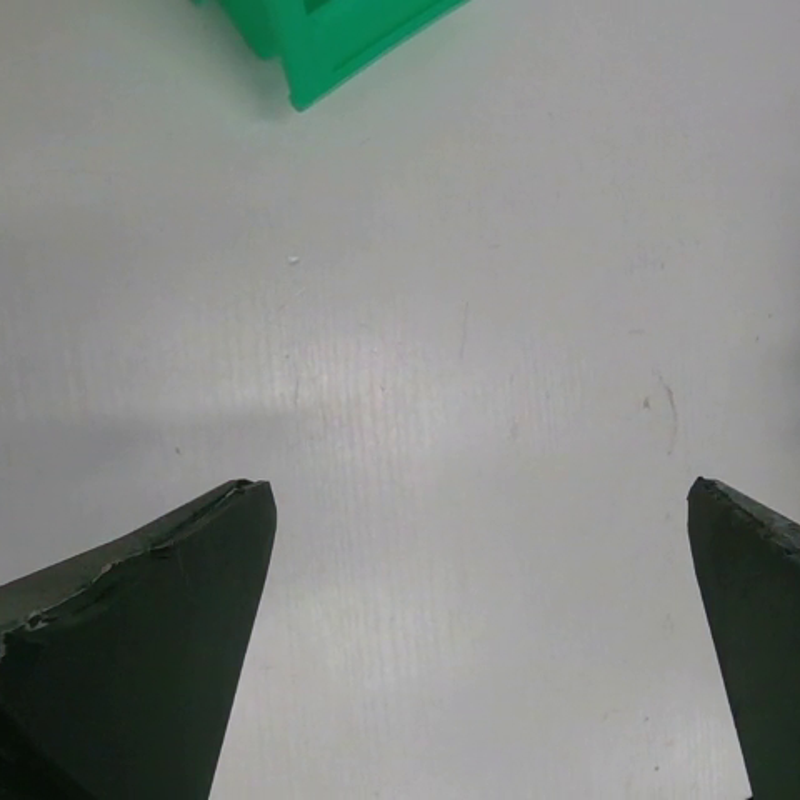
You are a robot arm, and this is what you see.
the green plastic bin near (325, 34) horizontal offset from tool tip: left: 5.2cm
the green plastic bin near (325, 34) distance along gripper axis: 16.4cm
